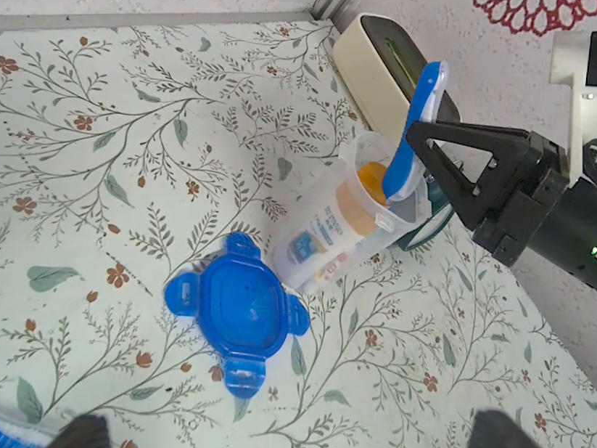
Query: Tell me if point (x=313, y=344) is farther away than point (x=138, y=330).
Result: Yep.
Query: I want the depth gap: how far behind the jar near (x=334, y=221) is point (x=142, y=50) in cm?
Result: Depth difference is 9.0 centimeters.
Query: Depth ordering question: point (x=484, y=82) in front of point (x=188, y=257) relative to the camera?
Result: Nope.
Query: For point (x=328, y=258) and point (x=291, y=160), which is farther from the camera?
Result: The more distant is point (x=291, y=160).
